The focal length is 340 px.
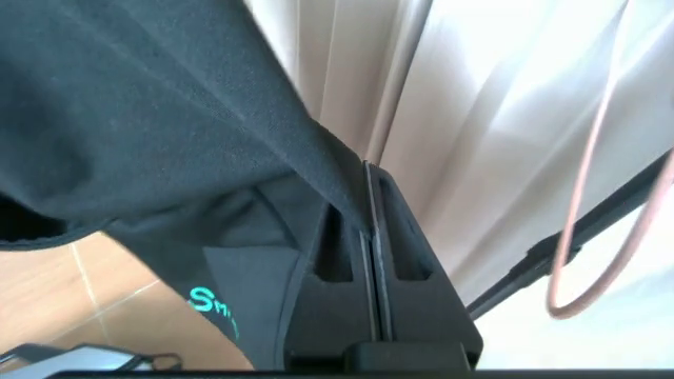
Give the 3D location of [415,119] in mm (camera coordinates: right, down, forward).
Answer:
(167, -144, 713)

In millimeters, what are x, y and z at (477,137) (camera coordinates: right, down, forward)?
(256, -92, 614)

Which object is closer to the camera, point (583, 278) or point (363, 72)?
point (583, 278)

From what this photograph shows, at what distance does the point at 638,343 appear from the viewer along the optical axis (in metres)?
0.549

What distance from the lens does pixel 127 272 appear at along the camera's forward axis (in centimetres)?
113.7

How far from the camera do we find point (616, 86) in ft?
1.425

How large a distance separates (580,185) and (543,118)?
116 mm

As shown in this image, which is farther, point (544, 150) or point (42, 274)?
point (42, 274)

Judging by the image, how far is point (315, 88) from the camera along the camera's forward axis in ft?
3.405

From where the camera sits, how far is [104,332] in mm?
1021

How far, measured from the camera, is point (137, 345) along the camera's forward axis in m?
1.012

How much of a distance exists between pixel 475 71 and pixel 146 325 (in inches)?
45.01

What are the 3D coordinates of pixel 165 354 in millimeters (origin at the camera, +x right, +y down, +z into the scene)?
(-509, 497, 1006)

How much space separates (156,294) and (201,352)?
25.3 centimetres

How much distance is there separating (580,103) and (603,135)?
56 millimetres

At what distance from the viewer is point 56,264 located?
3.694ft

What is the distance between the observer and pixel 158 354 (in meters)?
1.002

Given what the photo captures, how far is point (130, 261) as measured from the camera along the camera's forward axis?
3.796 feet

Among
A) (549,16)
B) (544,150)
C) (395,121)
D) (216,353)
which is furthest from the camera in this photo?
(216,353)

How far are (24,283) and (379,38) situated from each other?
1306 millimetres

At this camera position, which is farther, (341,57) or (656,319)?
(341,57)

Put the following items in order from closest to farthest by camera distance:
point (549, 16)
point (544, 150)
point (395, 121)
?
point (549, 16) → point (544, 150) → point (395, 121)

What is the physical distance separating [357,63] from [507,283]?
0.603m
